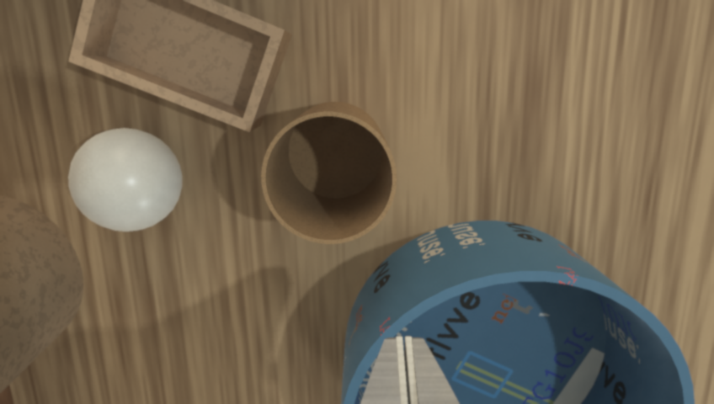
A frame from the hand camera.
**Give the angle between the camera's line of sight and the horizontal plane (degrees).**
75

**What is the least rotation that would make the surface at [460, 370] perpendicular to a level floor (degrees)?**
90

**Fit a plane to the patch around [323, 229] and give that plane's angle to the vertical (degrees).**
0

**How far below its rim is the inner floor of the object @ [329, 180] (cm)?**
6

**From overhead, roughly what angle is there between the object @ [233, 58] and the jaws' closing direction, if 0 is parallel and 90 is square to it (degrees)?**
23

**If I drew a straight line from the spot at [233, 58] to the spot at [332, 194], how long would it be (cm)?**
7

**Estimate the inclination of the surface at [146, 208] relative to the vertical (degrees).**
42

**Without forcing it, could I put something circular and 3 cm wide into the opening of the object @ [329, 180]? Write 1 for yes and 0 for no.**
1

